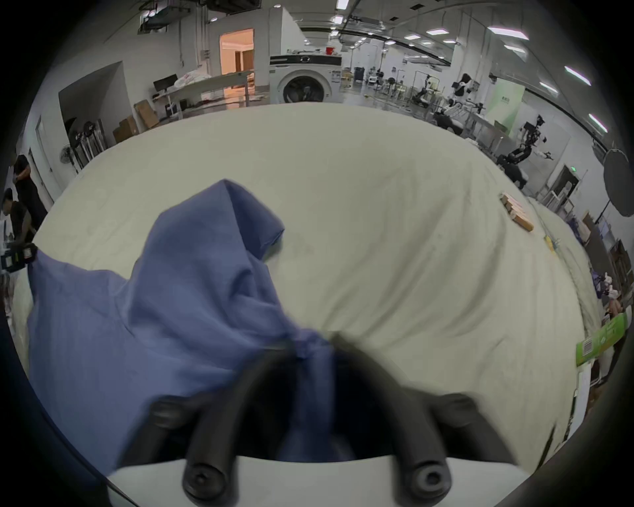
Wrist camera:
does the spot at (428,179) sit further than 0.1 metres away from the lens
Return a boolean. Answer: True
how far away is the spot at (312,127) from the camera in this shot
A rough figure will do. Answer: 0.33 metres
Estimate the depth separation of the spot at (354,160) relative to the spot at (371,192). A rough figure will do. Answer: 0.04 metres
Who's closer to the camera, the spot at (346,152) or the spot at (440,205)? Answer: The spot at (440,205)
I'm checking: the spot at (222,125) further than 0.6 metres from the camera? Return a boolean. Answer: False
